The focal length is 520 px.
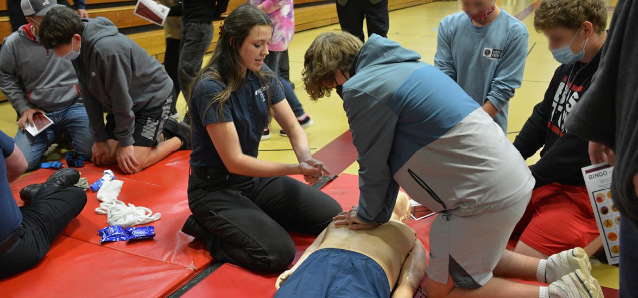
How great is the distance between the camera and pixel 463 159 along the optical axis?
1.80 meters

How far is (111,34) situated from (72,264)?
1.50 meters

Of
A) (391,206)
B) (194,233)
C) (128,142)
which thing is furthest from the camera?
(128,142)

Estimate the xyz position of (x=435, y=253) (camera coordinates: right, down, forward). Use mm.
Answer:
(439, 395, 1966)

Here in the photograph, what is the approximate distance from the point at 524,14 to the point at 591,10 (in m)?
10.6

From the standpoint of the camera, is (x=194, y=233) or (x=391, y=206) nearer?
(x=391, y=206)

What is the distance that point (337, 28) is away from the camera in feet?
33.6

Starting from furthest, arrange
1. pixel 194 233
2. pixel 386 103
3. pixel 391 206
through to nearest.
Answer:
pixel 194 233 → pixel 391 206 → pixel 386 103

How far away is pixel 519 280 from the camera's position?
222cm

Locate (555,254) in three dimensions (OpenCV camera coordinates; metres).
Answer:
(0.93, 0.42, 2.05)

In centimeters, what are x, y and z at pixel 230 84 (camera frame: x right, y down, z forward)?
(-41, -30, 239)

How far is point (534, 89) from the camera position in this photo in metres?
5.46

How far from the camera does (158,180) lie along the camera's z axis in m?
3.31

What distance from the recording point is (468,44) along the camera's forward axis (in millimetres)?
2910

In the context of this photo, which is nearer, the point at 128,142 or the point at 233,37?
the point at 233,37

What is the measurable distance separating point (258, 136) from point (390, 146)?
0.90 metres

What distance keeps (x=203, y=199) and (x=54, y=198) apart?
80 centimetres

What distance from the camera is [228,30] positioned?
2.33 meters

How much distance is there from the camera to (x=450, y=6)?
14.4 m

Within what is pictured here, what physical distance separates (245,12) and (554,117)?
1.54 metres

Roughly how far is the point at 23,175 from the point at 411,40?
21.5ft

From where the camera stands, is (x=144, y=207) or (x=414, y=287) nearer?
(x=414, y=287)

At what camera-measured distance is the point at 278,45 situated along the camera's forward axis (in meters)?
4.09
